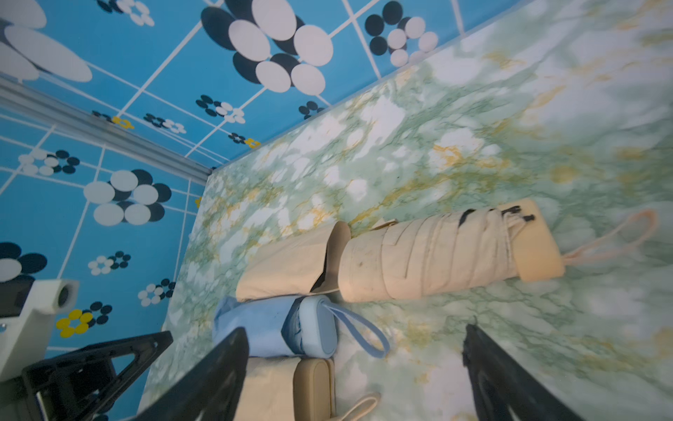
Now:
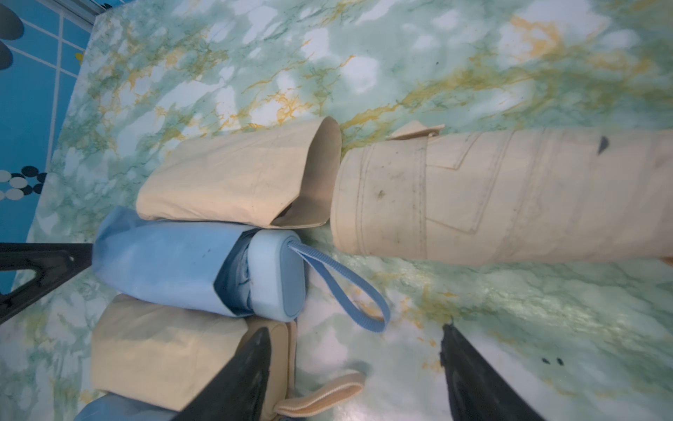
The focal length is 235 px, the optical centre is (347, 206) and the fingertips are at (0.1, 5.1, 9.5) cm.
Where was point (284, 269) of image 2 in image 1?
[320, 320]
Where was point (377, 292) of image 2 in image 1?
[379, 330]
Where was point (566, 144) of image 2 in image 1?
[445, 223]
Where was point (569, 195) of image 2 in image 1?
[448, 250]
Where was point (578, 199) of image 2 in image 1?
[453, 251]
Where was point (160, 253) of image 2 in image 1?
[250, 320]
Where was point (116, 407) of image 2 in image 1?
out of view
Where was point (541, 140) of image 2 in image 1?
[435, 222]
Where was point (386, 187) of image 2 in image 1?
[363, 260]
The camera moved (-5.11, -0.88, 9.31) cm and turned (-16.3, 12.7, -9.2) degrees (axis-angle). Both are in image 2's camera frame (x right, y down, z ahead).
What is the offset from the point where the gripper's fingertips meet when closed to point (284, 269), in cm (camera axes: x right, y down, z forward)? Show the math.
Match in image 1: (320, 320)
Lens distortion: small, but non-square pixels can throw off triangulation
Depth ≈ 13.4 cm
Right of the camera ≈ -3.6 cm
Down from the camera ≈ 3.4 cm
Offset = (right, down, depth) − fingertips = (-3.6, 3.4, 13.4) − (0.1, 5.1, 9.5) = (-3.7, -1.7, 3.9) cm
If I closed now, would that point be between the fingertips? no
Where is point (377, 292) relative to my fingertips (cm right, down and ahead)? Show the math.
Match in image 1: (379, 330)
Lens distortion: small
With the camera's turn undone = (379, 330) rotated by (16.3, -12.7, 9.2) degrees = (313, 253)
Disparity in x = 313 − 377 = -64 px
Pixels from centre = 313 − 347 = -34 px
Depth = (focal length × move right − pixels from centre × move ahead) / disparity = (235 × (-5.11) − (-34) × 9.31) / (-64) = (-1200.85 − (-316.54)) / (-64) = -884.31 / (-64) = 13.8 cm
Right of the camera ≈ 1.8 cm
Down from the camera ≈ 4.7 cm
Offset = (right, down, depth) − fingertips = (1.8, 4.7, 13.8) − (0.1, 5.1, 9.5) = (1.7, -0.4, 4.3) cm
If I closed now, would that point be between the fingertips? no
